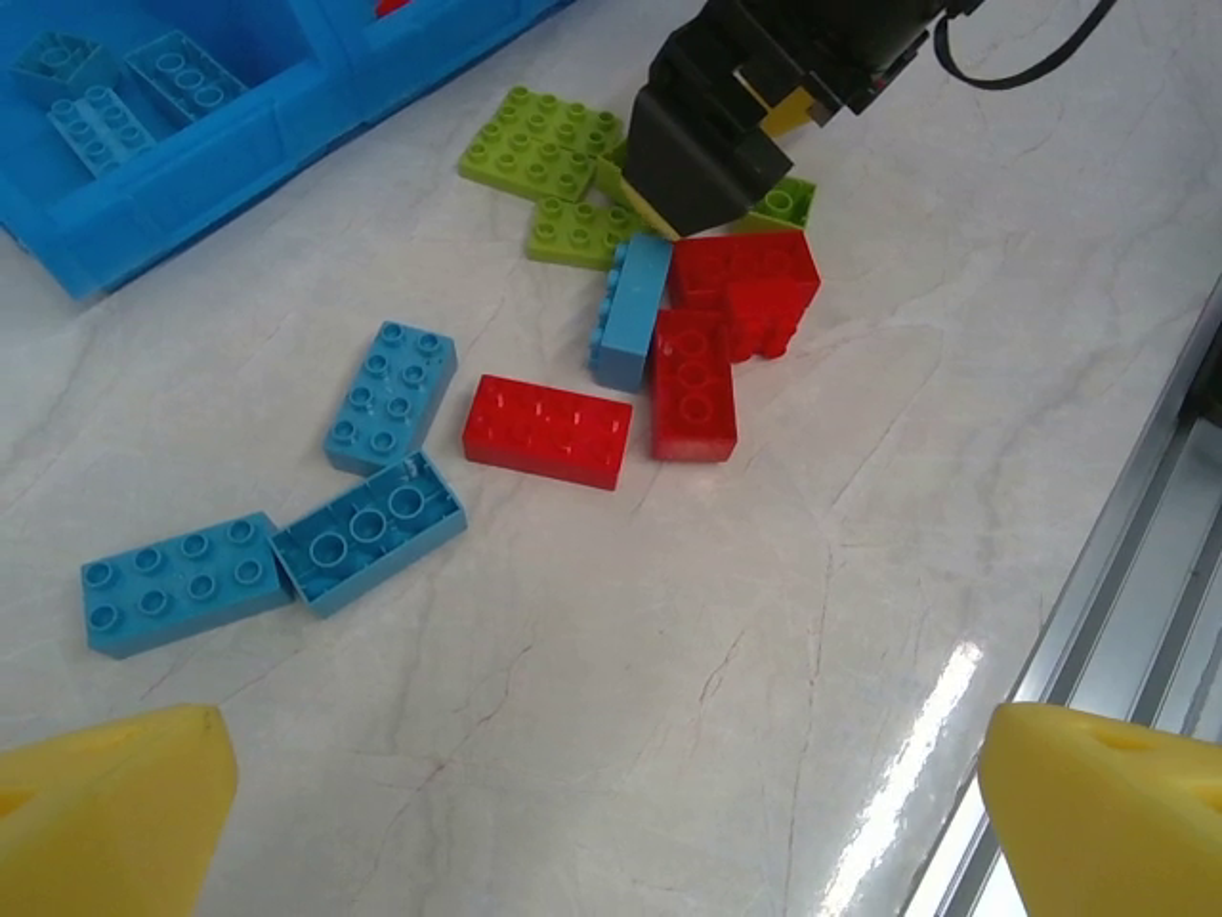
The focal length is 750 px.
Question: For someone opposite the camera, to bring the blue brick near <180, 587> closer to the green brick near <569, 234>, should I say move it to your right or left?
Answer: Left

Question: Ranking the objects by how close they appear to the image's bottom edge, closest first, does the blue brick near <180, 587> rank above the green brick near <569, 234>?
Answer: Yes

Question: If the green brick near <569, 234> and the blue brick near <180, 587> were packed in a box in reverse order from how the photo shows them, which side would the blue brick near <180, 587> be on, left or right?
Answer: Right

